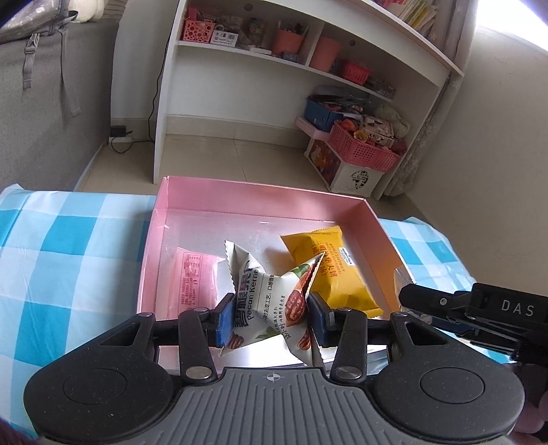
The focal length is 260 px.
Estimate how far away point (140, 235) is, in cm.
23.6
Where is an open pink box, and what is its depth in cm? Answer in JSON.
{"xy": [264, 197], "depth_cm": 29.0}
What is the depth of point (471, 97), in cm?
67.8
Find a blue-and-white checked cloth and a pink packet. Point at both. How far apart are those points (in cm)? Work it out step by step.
Blue-and-white checked cloth: pixel (69, 246), depth ≈ 19.2 cm
Pink packet: pixel (194, 277), depth ≈ 19.4 cm
Offset across the image ≈ 14.1 cm
Depth offset = 19.4 − 19.2 = 0.2 cm
Total distance = √(offset across the image² + depth offset²) = √(14.1² + 0.2²) = 14.1 cm
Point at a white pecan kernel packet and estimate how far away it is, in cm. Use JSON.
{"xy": [274, 301], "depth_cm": 12.5}
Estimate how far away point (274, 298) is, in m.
0.12
